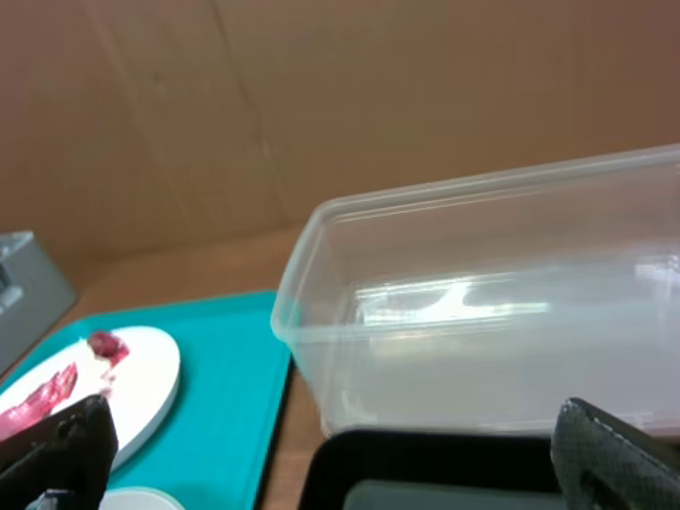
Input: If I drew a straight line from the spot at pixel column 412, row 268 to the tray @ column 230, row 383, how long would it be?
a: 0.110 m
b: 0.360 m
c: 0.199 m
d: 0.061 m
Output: c
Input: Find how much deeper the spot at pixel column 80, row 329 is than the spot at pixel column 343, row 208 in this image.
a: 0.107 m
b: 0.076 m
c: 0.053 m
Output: a
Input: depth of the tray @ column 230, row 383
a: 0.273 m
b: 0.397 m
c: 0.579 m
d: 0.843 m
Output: b
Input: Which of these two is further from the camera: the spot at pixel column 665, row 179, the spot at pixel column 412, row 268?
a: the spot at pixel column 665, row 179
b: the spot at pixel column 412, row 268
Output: b
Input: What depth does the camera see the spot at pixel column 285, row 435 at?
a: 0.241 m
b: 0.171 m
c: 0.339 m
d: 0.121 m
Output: c
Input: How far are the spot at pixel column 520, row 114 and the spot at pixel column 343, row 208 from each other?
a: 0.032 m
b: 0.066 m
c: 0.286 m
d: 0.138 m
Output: c
